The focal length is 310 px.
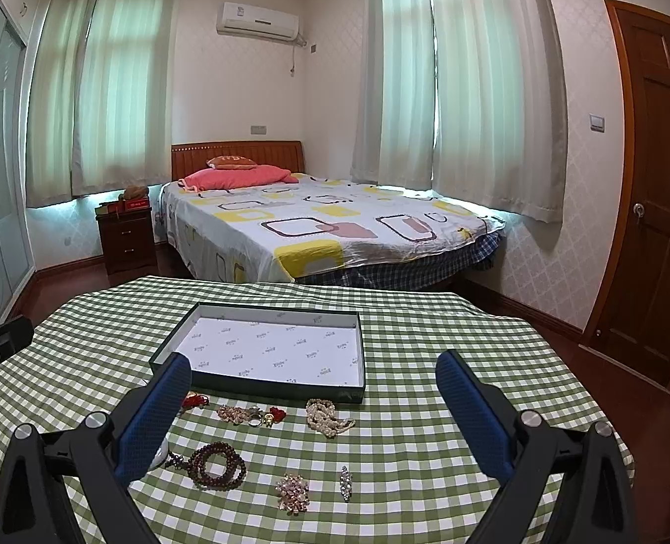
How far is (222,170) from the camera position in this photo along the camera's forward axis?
2250mm

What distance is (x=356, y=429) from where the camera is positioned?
0.360 meters

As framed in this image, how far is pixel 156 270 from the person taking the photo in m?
2.021

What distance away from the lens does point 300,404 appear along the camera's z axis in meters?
0.397

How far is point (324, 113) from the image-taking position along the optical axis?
2697 millimetres

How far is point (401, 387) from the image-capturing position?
43.8 cm

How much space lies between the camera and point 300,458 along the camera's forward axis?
1.023 ft

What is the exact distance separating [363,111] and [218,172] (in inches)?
49.36

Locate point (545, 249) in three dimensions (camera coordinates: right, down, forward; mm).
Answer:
(1222, -125, 1447)

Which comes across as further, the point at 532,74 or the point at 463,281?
the point at 463,281

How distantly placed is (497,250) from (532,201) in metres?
0.404

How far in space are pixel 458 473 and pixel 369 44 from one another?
101.66 inches

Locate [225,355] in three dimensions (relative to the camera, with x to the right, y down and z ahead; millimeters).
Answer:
(-186, 145, 483)

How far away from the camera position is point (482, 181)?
158.9cm

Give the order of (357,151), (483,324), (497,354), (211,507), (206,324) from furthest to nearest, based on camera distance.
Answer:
1. (357,151)
2. (483,324)
3. (206,324)
4. (497,354)
5. (211,507)

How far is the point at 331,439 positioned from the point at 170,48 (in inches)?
113.58

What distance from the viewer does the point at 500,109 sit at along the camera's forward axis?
1.368 metres

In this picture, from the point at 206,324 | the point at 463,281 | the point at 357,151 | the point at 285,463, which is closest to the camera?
the point at 285,463

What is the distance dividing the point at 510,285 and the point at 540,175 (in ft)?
2.283

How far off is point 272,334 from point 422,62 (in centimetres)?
202.6

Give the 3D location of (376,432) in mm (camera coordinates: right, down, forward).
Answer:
(58, 210, 357)

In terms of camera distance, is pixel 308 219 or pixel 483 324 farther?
pixel 308 219

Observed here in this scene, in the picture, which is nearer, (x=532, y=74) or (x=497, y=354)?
(x=497, y=354)
